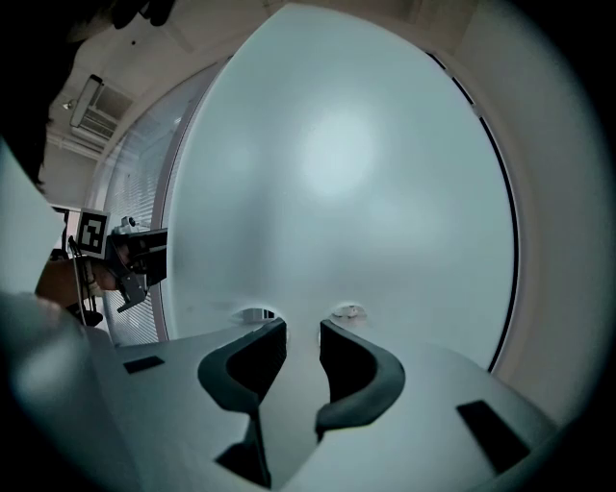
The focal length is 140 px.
Pixel x=354, y=139 is how far from the camera? I need it in mm.
352 millimetres

Would pixel x=346, y=165 be more than 200 millimetres from the camera in this shot? Write 1 for yes and 0 for no.
1

From pixel x=230, y=147, how far is pixel x=310, y=149? I need it in mm.
264 millimetres

does pixel x=372, y=139 exceed 660 millimetres in distance from the camera
Write 1 for yes and 0 for no.
0

how far is it pixel x=354, y=139 to pixel x=346, y=165
I need it in mm.
97 millimetres

Please report the distance between the lens and pixel x=230, y=147. I need it in mm.
386 millimetres

What's the distance to pixel x=235, y=158 from the camera position? I need it in mm.
381 millimetres

